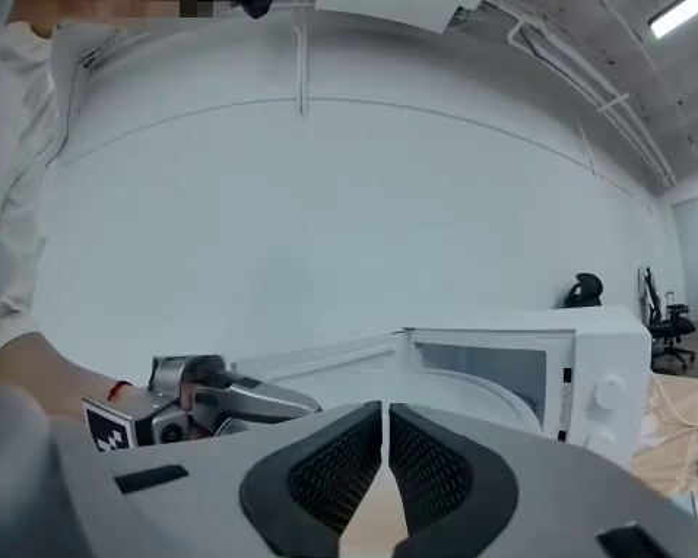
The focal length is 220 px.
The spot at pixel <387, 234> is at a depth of 37.1 inches.
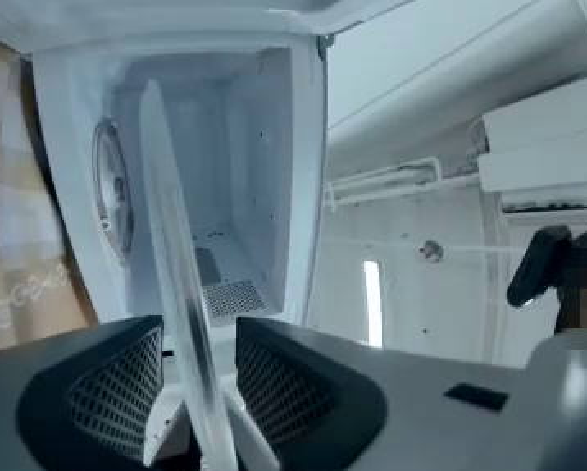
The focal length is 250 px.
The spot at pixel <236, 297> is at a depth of 12.3 inches.
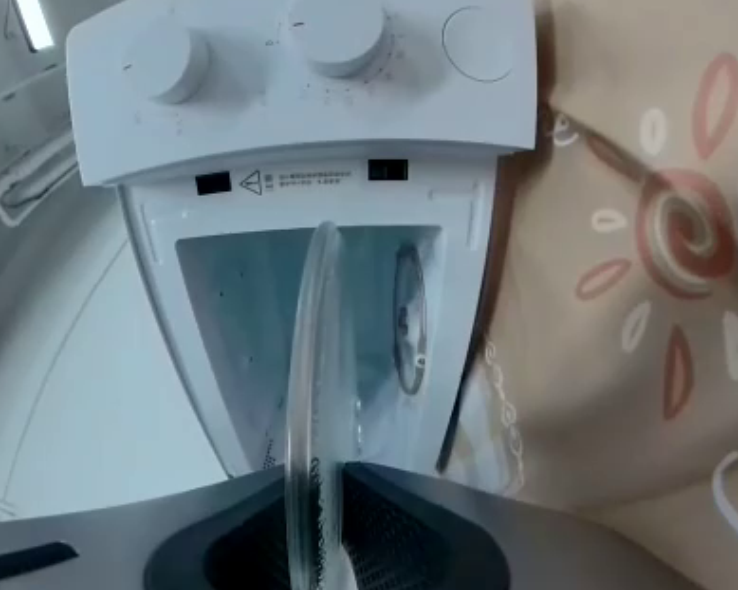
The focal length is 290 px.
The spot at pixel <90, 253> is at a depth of 49.4 inches.
